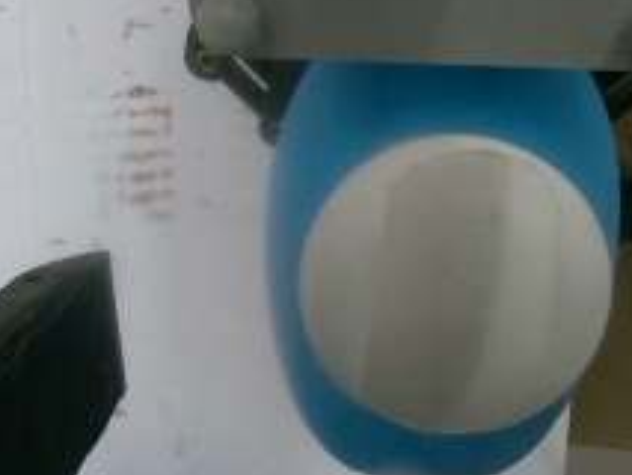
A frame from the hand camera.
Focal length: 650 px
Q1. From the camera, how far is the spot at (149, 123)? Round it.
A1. 34 cm or so.

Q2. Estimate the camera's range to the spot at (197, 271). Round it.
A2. 36 cm.

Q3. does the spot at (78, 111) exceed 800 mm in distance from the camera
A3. No.

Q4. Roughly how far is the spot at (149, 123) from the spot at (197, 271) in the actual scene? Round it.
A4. Just about 8 cm.

